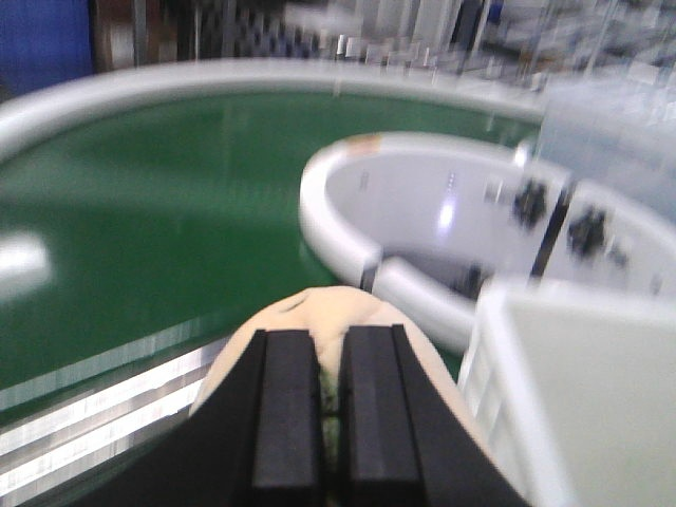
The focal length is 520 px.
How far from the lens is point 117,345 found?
51.1 cm

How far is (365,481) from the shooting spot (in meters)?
0.078

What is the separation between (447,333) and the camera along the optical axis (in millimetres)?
554

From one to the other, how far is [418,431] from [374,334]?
0.096ft

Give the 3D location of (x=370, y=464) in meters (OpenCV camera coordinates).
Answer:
(0.007, 0.036, 0.080)

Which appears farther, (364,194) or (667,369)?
(364,194)

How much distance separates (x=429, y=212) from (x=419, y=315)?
1.772ft

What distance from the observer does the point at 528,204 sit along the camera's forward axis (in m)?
1.005

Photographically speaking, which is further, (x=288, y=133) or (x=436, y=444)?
(x=288, y=133)

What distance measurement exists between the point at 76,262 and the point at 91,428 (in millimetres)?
250

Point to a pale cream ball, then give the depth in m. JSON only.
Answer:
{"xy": [339, 311], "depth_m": 0.129}

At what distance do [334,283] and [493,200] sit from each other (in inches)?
20.50

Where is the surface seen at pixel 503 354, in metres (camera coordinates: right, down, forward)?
(0.099, 0.068, 0.290)

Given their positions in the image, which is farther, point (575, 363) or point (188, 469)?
point (575, 363)

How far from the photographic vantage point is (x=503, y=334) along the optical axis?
0.997 feet

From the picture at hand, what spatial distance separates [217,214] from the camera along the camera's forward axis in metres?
0.794

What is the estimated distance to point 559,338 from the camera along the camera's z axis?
313 mm

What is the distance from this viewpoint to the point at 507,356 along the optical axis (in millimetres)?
290
